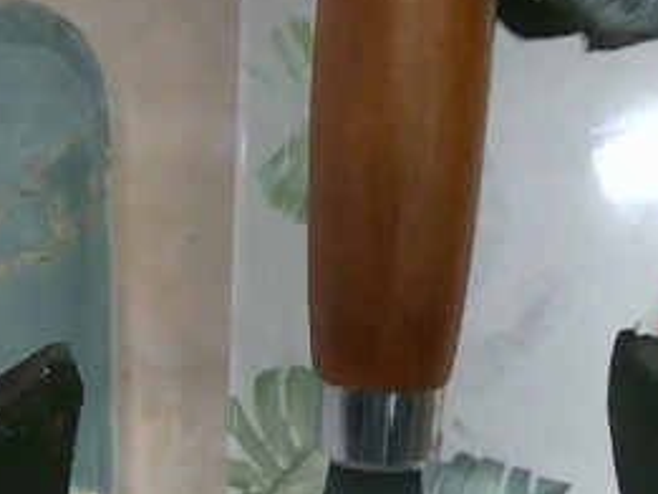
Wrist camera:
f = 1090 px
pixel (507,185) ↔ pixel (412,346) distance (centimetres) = 18.4
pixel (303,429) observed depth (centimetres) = 32.8
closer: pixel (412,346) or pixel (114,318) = pixel (412,346)
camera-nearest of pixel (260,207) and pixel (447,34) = pixel (447,34)
